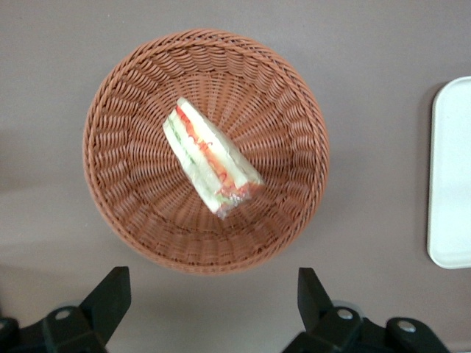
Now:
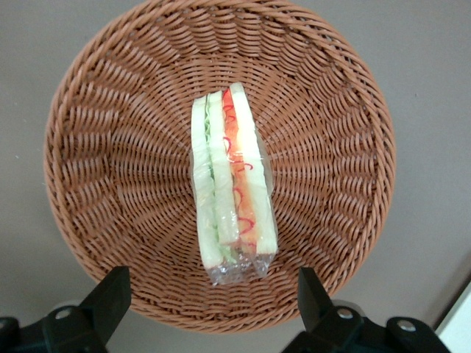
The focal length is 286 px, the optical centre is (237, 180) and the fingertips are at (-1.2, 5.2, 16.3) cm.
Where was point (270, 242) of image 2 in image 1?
[241, 178]
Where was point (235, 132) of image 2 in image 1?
[192, 128]
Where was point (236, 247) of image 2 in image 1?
[224, 192]
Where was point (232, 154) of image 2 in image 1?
[197, 143]
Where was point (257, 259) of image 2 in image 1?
[240, 193]
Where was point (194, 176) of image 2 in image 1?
[183, 167]
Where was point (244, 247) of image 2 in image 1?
[228, 190]
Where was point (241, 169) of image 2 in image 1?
[206, 148]
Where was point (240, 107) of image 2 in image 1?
[189, 112]
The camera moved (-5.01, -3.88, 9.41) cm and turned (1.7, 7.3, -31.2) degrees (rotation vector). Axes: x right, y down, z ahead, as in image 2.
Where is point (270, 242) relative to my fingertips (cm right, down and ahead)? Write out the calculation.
Same point in image 1: (241, 178)
Lens distortion: small
Without the rotation = (241, 178) rotated by (-1.7, -7.3, 31.2) degrees = (204, 179)
Disparity in x = 204 - 270 = -66 px
Pixels from centre = 204 - 237 = -33 px
Depth = (focal length * move right - pixels from centre * move ahead) / disparity = (286 * (-5.01) - (-33) * 9.41) / (-66) = (-1432.86 - (-310.53)) / (-66) = -1122.33 / (-66) = 17.0 cm
Right of the camera = (x - centre x) * depth / focal length = (270 - 237) * 17.0 / 286 = 2.0 cm
Down from the camera = (y - centre y) * depth / focal length = (242 - 180) * 17.0 / 286 = 3.7 cm
From the fingertips = (right, down, depth) - fingertips = (2.0, 3.7, 17.0) - (-1.2, 5.2, 16.3) = (3.2, -1.5, 0.7) cm
Is that point where the fingertips would close? maybe
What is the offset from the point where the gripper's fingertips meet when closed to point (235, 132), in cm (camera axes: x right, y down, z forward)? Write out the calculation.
Same point in image 1: (192, 128)
Lens distortion: small
Without the rotation = (192, 128) rotated by (-1.7, -7.3, 31.2) degrees = (188, 110)
Disparity in x = 188 - 235 = -47 px
Pixels from centre = 188 - 237 = -49 px
Depth = (focal length * move right - pixels from centre * move ahead) / disparity = (286 * (-5.01) - (-49) * 9.41) / (-47) = (-1432.86 - (-461.09)) / (-47) = -971.77 / (-47) = 20.7 cm
Right of the camera = (x - centre x) * depth / focal length = (235 - 237) * 20.7 / 286 = -0.1 cm
Down from the camera = (y - centre y) * depth / focal length = (132 - 180) * 20.7 / 286 = -3.5 cm
From the fingertips = (right, down, depth) - fingertips = (-0.1, -3.5, 20.7) - (-1.2, 5.2, 16.3) = (1.1, -8.7, 4.4) cm
Is that point where the fingertips would close? no
